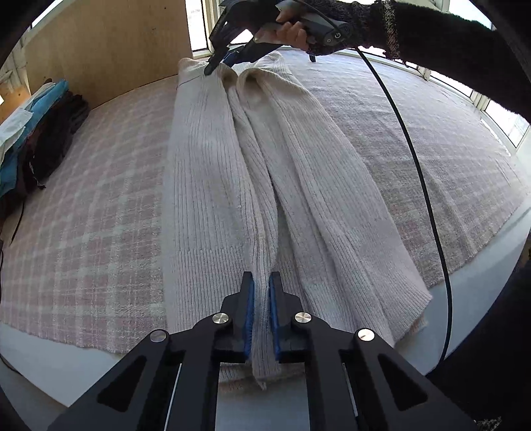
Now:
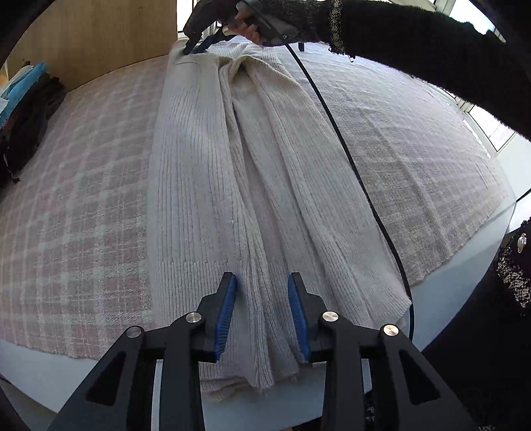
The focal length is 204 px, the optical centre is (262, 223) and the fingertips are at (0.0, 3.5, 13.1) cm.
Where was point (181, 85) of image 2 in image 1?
[194, 98]
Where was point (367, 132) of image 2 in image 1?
[380, 133]
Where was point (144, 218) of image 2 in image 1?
[159, 219]
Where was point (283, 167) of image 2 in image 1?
[293, 167]
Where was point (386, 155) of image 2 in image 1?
[400, 154]
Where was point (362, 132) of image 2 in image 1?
[375, 133]
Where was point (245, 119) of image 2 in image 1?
[257, 125]
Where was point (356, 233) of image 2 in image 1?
[367, 227]
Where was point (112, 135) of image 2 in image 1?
[132, 147]
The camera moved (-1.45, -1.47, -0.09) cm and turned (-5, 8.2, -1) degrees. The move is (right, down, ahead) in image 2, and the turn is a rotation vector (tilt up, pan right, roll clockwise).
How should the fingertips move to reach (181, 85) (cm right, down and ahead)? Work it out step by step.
Match in image 1: (194, 98)
Lens distortion: too large to triangulate
Estimated depth ≈ 19.5 cm
Right of the camera ≈ -10.2 cm
Down from the camera ≈ -17.2 cm
From the fingertips = (right, down, depth) - fingertips = (-10.2, -17.2, 19.5) - (0.0, 3.5, 13.1) = (-10.2, -20.7, 6.4) cm
Between the fingers? no
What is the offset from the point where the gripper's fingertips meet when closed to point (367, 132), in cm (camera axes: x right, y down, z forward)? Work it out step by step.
Match in image 1: (380, 133)
Lens distortion: too large to triangulate
Estimated depth ≈ 23.6 cm
Right of the camera ≈ 14.6 cm
Down from the camera ≈ -12.7 cm
From the fingertips = (right, down, depth) - fingertips = (14.6, -12.7, 23.6) - (0.0, 3.5, 13.1) = (14.6, -16.2, 10.5) cm
Between the fingers? no
